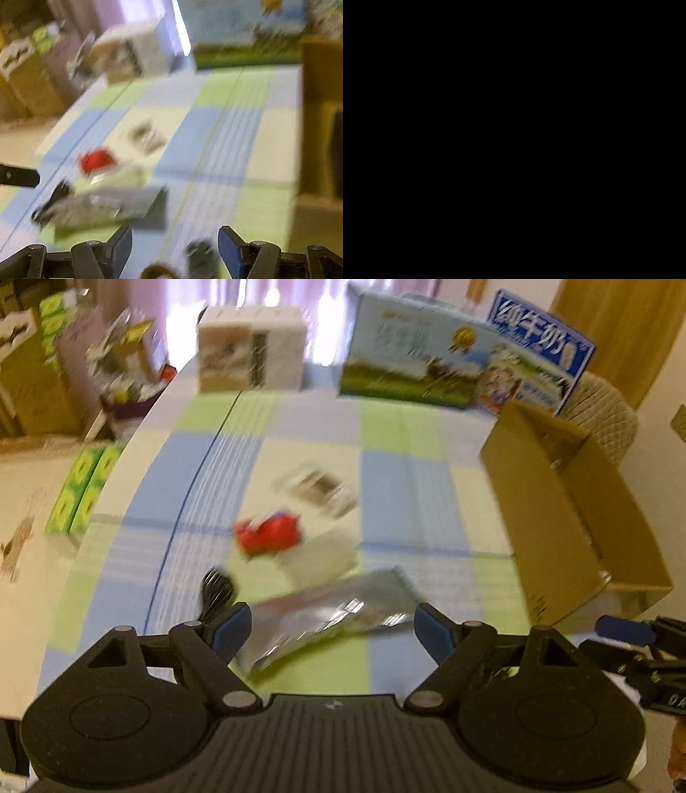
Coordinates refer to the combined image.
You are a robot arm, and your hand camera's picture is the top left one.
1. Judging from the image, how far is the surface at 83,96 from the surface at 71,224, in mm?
456 millimetres.
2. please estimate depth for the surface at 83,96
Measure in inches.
27.8 inches.
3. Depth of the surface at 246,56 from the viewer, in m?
0.564 metres.
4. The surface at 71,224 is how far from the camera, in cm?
33.9 centimetres.
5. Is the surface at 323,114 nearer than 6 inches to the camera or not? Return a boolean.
False
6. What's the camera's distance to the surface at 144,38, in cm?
59.1 centimetres.
